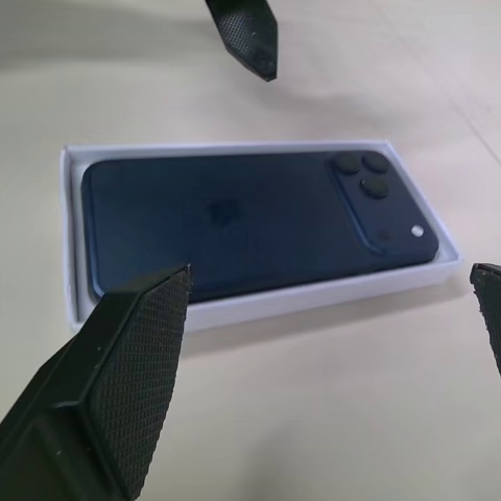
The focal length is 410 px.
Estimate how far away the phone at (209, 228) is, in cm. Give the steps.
Actual size ≈ 15.6 cm
Edges: (85, 233), (426, 220)
Size in pixels = √((426 − 85)² + (233 − 220)²) = 341 px
Distance from the camera = focal length × actual size / size in pixels = 410 × 15.6 / 341 = 18.8 cm
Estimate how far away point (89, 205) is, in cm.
16.9
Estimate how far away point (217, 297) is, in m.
0.160
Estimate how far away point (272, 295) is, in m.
0.165
